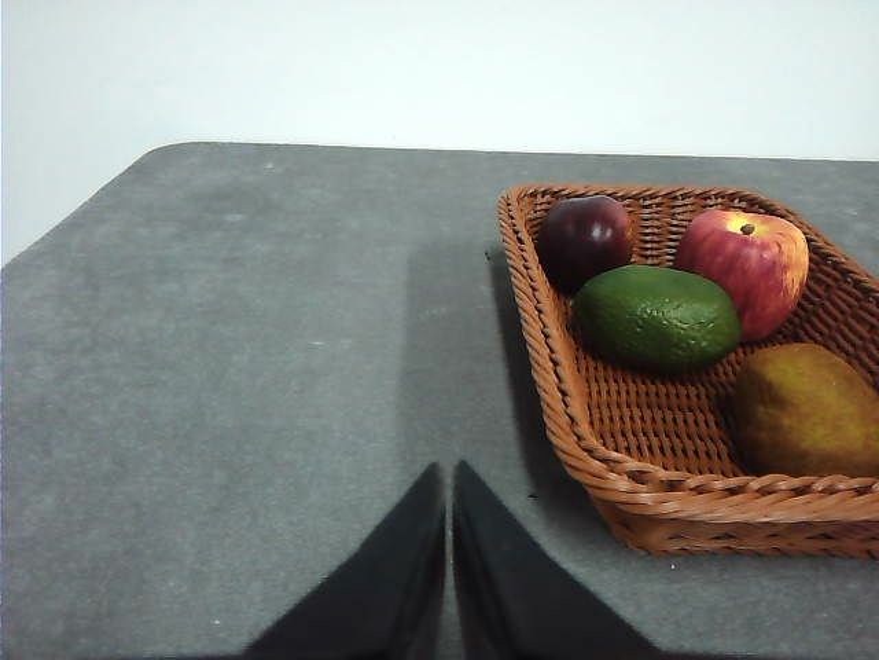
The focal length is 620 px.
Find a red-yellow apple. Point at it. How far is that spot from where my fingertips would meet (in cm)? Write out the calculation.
Where the fingertips would meet: pixel (454, 480), depth ≈ 12.3 cm
Red-yellow apple: pixel (751, 253), depth ≈ 33.3 cm
Ahead = object depth − fingertip depth = 33.3 − 12.3 = 21.0 cm
Right of the fingertips ≈ 15.9 cm
Down from the fingertips ≈ -7.1 cm
Distance = √(ahead² + right² + down²) = √(21.0² + 15.9² + (-7.1)²) = 27.3 cm
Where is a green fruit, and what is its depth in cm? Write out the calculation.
Pixel: (651, 316)
Opposite edges: (573, 302), (739, 335)
Size in the image = √((739 − 573)² + (335 − 302)²) = 169 px
Real size ≈ 8.5 cm
Depth = focal length × real size ÷ size in the image = 620 × 8.5 ÷ 169 = 31.2 cm
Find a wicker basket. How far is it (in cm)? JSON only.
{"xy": [642, 439], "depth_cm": 29.4}
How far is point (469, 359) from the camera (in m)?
0.359
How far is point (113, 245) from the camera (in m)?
0.461
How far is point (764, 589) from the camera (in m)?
0.242
